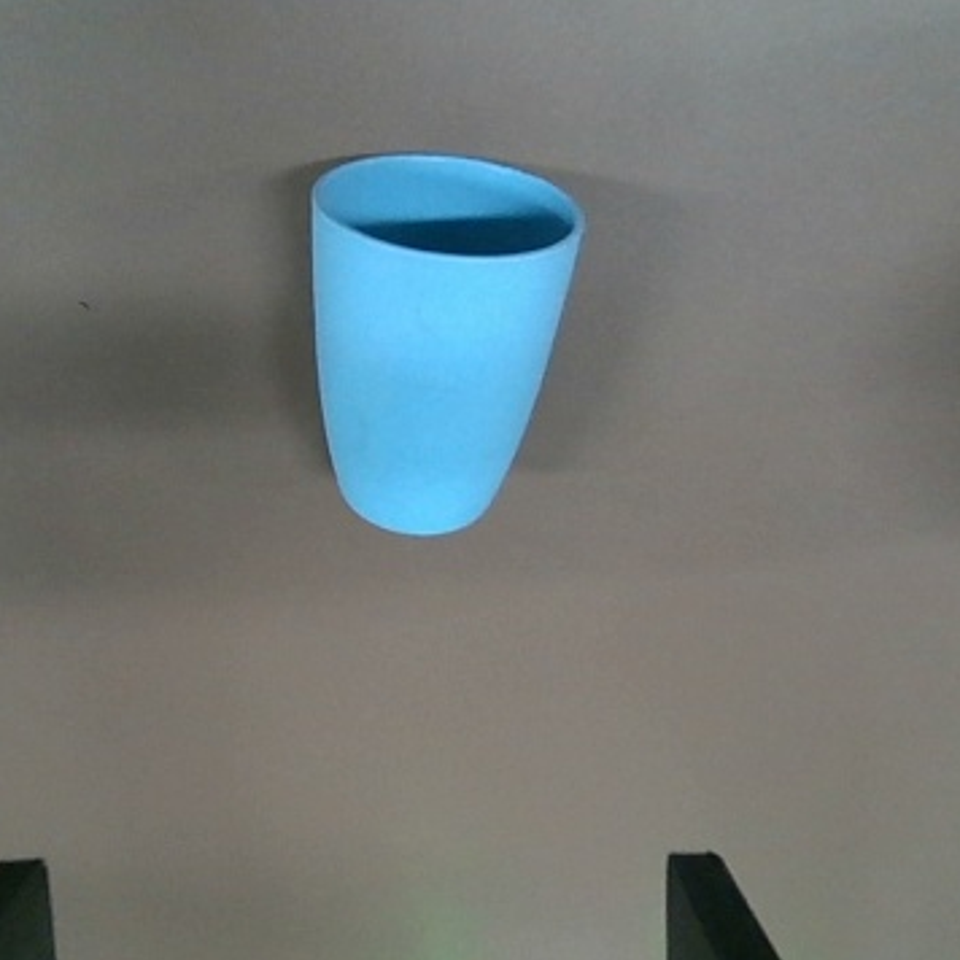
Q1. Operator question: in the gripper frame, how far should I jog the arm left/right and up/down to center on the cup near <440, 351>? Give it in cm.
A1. right 1.5cm, up 8.4cm

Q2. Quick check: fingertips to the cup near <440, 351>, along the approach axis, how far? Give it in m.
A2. around 0.144m

